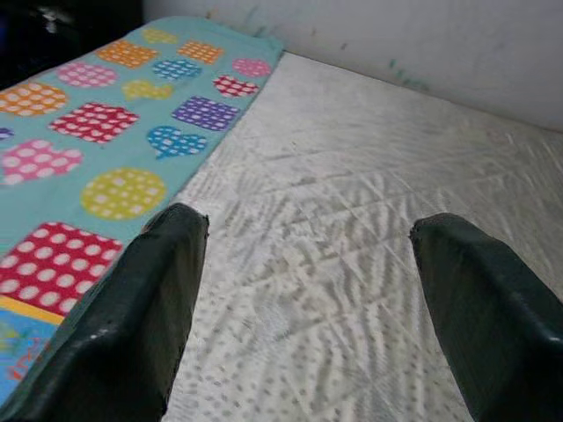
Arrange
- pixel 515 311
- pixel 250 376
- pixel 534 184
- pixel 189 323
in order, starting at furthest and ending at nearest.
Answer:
1. pixel 534 184
2. pixel 250 376
3. pixel 189 323
4. pixel 515 311

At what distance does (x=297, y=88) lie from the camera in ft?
3.401

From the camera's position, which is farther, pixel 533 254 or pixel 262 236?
pixel 533 254

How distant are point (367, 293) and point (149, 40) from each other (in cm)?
95.0

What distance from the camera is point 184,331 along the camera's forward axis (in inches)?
3.35

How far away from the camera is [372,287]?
55.1 centimetres

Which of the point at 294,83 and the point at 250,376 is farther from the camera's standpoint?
the point at 294,83

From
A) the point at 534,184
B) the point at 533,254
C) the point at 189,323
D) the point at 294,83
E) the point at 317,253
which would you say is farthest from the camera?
the point at 294,83

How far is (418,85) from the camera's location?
1239mm

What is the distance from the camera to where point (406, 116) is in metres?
1.053

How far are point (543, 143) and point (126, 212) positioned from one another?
3.962 ft

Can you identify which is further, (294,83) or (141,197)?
(294,83)

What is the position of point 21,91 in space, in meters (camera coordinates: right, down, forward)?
(-0.537, -0.244, 0.740)

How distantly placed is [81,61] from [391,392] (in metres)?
0.967

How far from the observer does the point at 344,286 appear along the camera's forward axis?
1.780 feet

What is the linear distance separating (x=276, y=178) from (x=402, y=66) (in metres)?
0.788

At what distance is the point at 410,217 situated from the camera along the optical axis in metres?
0.698

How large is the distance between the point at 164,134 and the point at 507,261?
2.432 feet

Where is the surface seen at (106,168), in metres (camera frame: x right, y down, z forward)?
(-0.305, -0.072, 0.625)

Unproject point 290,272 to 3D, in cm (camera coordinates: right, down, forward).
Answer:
(1.4, 9.6, 54.1)

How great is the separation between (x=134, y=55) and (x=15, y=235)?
0.644 m

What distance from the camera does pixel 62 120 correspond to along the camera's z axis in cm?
69.9

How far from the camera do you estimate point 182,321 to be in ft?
0.270
